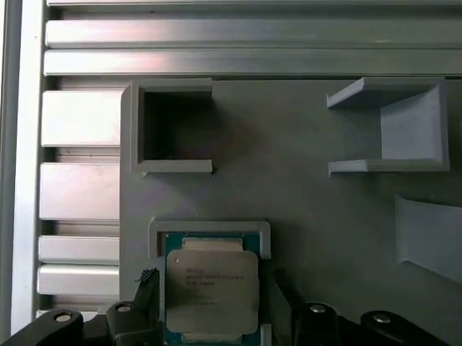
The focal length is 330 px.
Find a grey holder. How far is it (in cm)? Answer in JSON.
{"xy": [408, 104], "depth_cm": 14.7}
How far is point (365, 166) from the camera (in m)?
0.131
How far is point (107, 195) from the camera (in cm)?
18.0
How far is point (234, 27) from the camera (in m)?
0.182
